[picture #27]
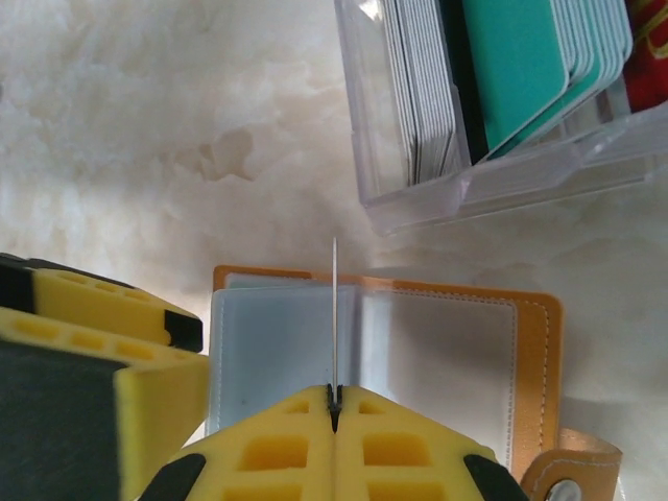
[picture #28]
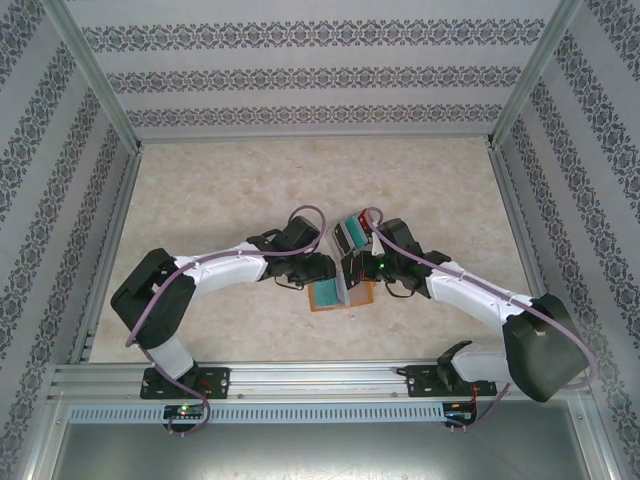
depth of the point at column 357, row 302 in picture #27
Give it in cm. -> Approximately 17.3 centimetres.
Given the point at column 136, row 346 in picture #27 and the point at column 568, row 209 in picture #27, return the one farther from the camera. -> The point at column 568, row 209 in picture #27.
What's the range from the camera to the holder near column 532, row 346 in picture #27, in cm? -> Approximately 13.9 centimetres.
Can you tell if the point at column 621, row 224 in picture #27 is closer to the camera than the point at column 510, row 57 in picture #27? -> No.
